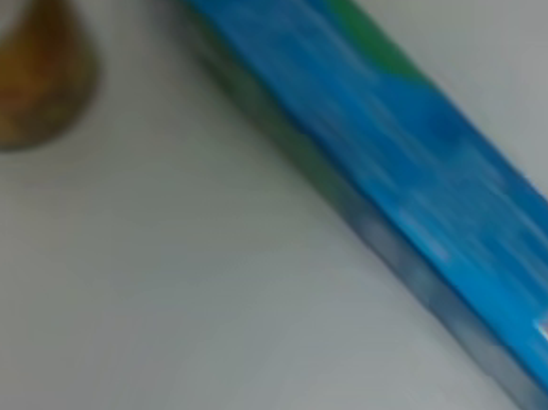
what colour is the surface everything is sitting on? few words Light grey or off-white
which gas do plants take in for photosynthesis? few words Carbon dioxide
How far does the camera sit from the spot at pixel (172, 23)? 43.9 cm
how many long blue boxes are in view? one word One
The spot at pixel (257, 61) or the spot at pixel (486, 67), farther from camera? the spot at pixel (486, 67)
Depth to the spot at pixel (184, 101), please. 43.1 cm
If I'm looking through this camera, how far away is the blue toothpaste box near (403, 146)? 36.5 cm
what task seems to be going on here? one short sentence It's unclear, but the camera may be moving over a tabletop to pick something up.
